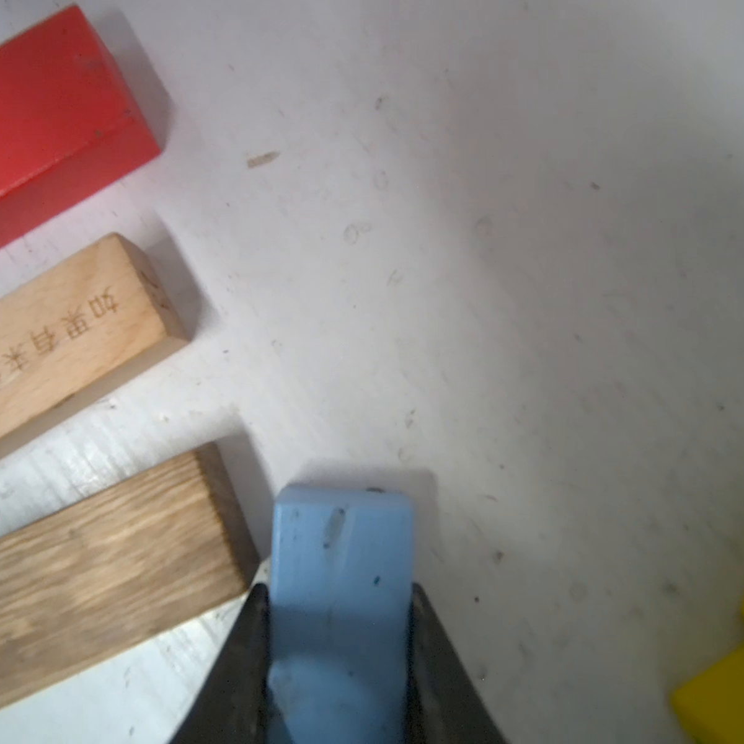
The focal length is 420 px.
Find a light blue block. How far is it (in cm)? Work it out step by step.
Pixel: (341, 569)
Edge pixels: (270, 614), (408, 620)
Span in pixels = sqrt((408 - 270)^2 + (620 - 614)^2) = 138 px
Actual span ≈ 2.8 cm
Distance = focal length * actual span / span in pixels = 420 * 2.8 / 138 = 8.5 cm
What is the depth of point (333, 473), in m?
0.10
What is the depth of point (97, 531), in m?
0.09
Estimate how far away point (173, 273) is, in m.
0.10
